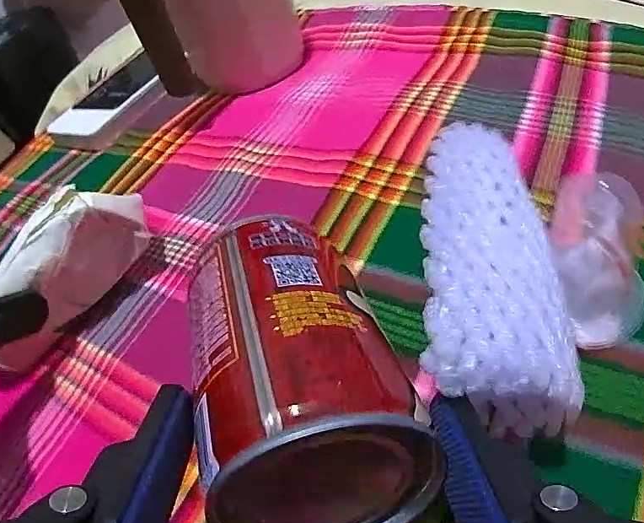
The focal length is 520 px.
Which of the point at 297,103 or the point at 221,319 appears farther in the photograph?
the point at 297,103

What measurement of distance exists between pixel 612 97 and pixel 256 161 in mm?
183

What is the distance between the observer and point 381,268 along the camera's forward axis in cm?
18.7

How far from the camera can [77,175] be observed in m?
0.297

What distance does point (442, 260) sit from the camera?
0.471 ft

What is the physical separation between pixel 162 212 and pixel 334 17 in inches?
8.15

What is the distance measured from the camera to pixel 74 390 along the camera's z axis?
0.597 ft

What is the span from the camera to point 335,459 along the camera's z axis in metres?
0.100

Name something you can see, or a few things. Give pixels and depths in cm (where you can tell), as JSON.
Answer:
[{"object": "red drink can", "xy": [293, 335], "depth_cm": 10.7}, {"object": "crushed clear plastic cup", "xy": [605, 250]}, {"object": "white foam net sleeve", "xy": [496, 293]}]

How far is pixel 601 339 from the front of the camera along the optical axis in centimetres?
14.3

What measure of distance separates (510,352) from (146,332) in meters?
0.135

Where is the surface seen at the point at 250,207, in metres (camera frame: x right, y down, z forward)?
(-0.032, -0.024, 0.230)

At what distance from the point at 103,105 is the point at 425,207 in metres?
0.270

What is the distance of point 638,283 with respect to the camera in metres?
0.151

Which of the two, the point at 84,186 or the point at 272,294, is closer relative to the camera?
the point at 272,294

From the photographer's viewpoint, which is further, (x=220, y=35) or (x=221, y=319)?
(x=220, y=35)

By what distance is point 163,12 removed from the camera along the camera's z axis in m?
0.238

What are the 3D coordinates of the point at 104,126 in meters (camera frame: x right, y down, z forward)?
(-0.140, -0.088, 0.311)
